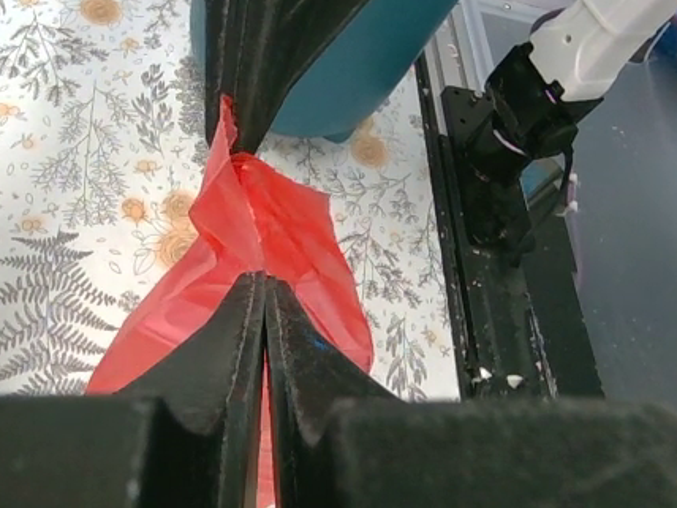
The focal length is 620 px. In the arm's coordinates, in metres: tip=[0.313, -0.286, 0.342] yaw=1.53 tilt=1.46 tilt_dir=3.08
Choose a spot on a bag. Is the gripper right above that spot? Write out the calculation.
Bag: at (260, 222)
Where the gripper would land: (154, 500)
Gap right in the picture ≈ 0.001 m
Gap up in the picture ≈ 0.028 m
Picture right, in the arm's axes = (cos(yaw), sin(yaw)) = (cos(1.53), sin(1.53)) = (0.041, 0.999)
Picture up, in the arm's axes = (-sin(yaw), cos(yaw)) = (-0.999, 0.041)
Move = gap right × picture right + gap up × picture up = 0.001 × (0.041, 0.999) + 0.028 × (-0.999, 0.041) = (-0.028, 0.002) m
Target = tip + move = (0.313, -0.286) + (-0.028, 0.002) = (0.285, -0.284) m
Distance to move = √((-0.028)² + 0.002²) = 0.028 m
Lined up (within 0.02 m)? 0.028 ≥ 0.02, so no
